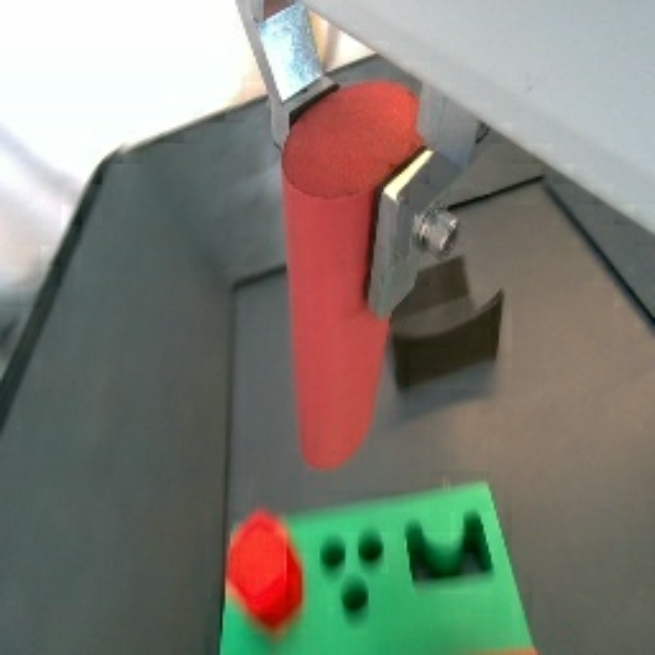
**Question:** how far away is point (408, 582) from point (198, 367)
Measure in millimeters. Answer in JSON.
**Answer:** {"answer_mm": 315}

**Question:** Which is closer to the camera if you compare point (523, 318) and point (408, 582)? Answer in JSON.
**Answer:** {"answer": "point (408, 582)"}

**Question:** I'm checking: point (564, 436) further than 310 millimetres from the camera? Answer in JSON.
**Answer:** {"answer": true}

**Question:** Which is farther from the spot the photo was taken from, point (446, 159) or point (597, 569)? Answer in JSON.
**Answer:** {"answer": "point (597, 569)"}

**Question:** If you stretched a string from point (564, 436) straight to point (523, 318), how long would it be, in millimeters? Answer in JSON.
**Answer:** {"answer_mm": 125}

